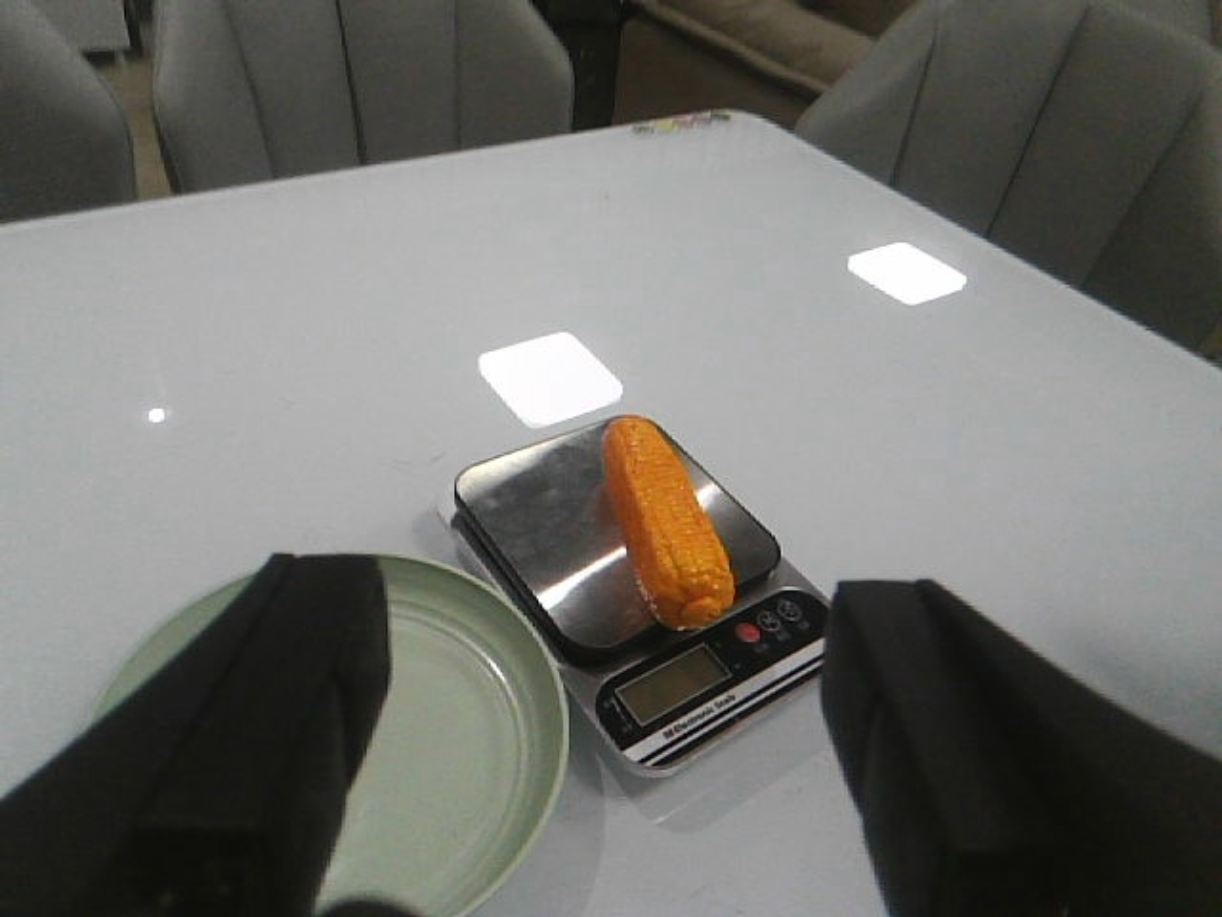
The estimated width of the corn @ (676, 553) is 40 millimeters.
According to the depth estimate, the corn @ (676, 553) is 427 millimeters from the camera.
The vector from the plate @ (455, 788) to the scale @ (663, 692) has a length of 100 millimeters.
